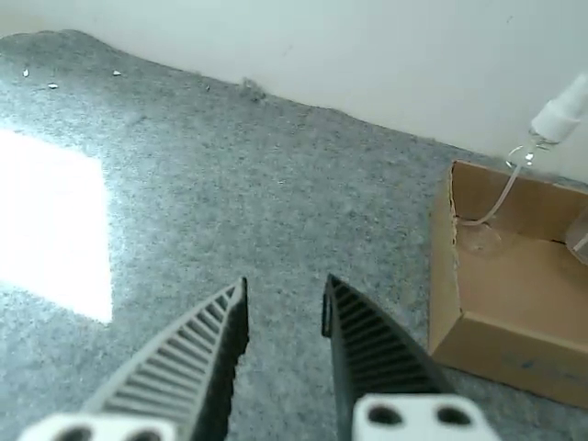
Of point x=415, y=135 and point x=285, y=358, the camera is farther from point x=415, y=135.
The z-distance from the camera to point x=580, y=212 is 36.5 cm.
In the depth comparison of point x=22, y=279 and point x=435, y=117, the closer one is point x=22, y=279.
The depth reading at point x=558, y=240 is 39.5 cm.
